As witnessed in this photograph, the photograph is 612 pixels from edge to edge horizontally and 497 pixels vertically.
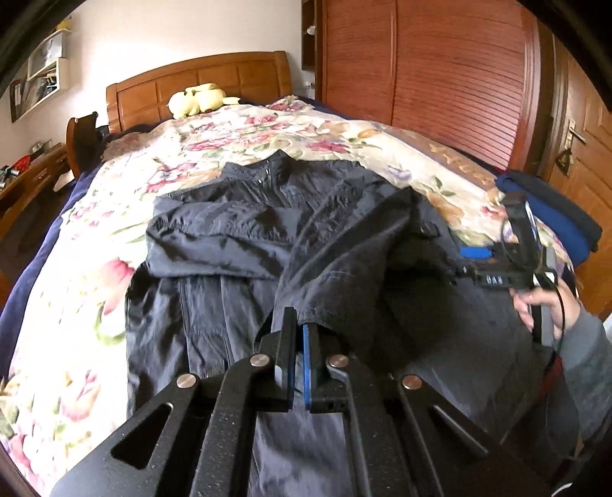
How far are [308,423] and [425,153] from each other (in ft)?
2.475

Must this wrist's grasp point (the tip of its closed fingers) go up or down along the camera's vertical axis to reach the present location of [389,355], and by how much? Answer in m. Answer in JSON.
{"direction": "down", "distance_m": 0.061}

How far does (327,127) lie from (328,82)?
0.791m

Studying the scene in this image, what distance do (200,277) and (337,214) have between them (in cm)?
23.8

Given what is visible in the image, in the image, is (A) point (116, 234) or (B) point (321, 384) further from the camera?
(A) point (116, 234)

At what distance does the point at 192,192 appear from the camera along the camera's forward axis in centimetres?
44.3

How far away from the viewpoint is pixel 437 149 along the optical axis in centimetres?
62.4

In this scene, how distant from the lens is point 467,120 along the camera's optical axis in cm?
62.3

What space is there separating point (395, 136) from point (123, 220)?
2.807ft

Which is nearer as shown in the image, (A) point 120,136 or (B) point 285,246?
(B) point 285,246

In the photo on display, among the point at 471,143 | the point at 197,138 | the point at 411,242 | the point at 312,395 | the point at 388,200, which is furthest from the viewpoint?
the point at 197,138

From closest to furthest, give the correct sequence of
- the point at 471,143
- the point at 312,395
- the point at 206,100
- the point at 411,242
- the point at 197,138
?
the point at 312,395 → the point at 411,242 → the point at 471,143 → the point at 197,138 → the point at 206,100

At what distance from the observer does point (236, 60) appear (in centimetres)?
123.4

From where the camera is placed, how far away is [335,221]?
36.9 cm

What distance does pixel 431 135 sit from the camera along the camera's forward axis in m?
0.806

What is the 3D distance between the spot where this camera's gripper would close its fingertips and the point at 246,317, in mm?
134

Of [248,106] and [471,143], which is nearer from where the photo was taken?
[471,143]

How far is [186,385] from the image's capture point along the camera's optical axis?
6.2 centimetres

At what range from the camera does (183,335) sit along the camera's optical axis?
22.8 centimetres

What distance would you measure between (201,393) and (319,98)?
1.811 metres

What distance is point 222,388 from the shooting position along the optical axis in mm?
63

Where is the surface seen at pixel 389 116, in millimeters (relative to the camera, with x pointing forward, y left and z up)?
(972, -450, 715)

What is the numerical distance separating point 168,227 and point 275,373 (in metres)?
0.369

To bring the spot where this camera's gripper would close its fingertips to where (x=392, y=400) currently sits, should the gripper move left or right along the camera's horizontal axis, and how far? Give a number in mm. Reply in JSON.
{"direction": "right", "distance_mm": 30}

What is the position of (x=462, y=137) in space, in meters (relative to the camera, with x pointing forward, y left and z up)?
(0.678, -0.644, 0.476)

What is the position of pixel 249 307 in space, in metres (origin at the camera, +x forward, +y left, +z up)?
(0.258, 0.057, -0.056)

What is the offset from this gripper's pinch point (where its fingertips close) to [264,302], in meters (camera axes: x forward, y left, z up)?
(0.135, 0.040, -0.016)
